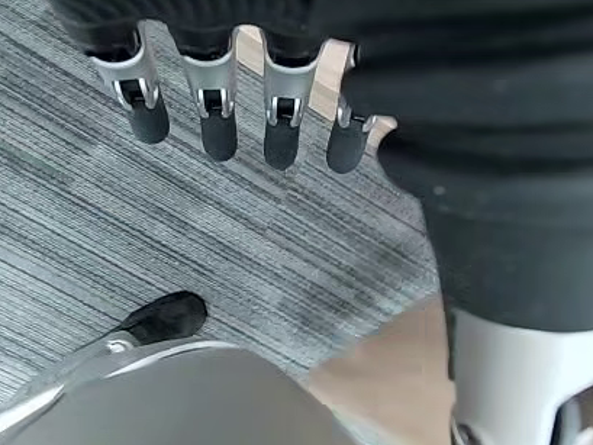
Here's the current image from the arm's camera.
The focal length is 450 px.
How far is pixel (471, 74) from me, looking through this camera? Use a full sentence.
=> In camera coordinates, pixel (471, 74) has a depth of 5.2 centimeters.
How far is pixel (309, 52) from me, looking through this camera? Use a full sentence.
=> In camera coordinates, pixel (309, 52) has a depth of 14.1 centimeters.
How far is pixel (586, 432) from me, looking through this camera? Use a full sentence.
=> In camera coordinates, pixel (586, 432) has a depth of 7.5 centimeters.
